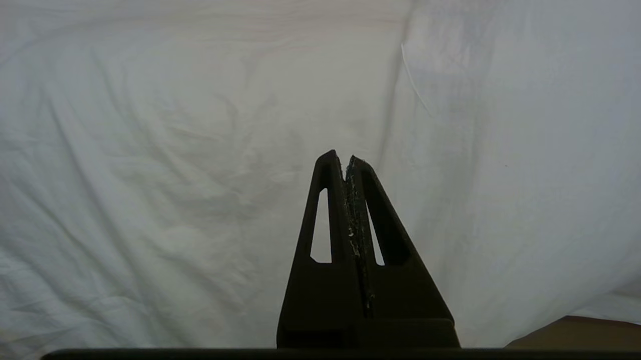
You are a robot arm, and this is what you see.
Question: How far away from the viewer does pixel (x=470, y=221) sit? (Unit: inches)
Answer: That's 10.7 inches.

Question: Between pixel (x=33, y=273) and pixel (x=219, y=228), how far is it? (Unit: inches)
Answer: I get 9.6 inches.

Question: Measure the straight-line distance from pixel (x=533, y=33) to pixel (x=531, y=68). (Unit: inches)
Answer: That's roughly 1.6 inches.

